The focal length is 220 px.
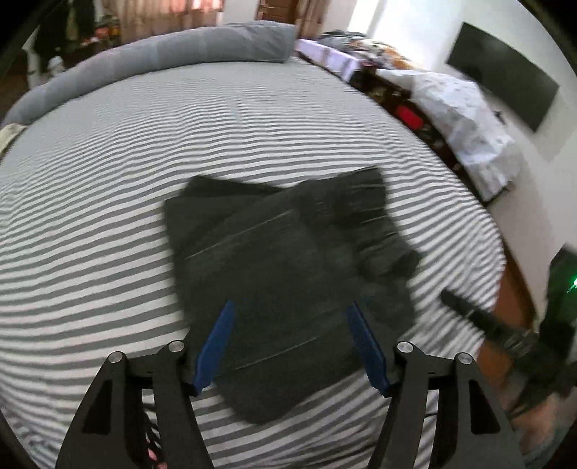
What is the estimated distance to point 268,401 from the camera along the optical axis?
6.21 inches

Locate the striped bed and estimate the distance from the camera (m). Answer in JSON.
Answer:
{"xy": [108, 202], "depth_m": 0.223}

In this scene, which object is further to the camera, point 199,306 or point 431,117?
point 431,117

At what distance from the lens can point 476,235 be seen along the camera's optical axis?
0.37 meters

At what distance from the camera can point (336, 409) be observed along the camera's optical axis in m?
0.17

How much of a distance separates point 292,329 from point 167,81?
762 mm

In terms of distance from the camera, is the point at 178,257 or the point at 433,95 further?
the point at 433,95

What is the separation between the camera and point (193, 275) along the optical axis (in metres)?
0.20

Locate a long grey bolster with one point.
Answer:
[155,61]

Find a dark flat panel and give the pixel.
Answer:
(505, 76)

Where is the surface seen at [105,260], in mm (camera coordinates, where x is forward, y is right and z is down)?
(183, -205, 19)

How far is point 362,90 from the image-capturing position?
1602mm

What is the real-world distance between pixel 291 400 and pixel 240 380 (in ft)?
0.16

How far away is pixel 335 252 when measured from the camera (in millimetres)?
246

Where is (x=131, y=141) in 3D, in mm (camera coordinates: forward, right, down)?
(294, -288, -184)

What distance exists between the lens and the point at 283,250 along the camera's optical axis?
230mm

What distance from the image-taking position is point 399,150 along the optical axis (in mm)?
471

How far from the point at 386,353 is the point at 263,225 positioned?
193mm

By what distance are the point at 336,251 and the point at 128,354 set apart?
24.3cm

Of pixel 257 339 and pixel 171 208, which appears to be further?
pixel 171 208
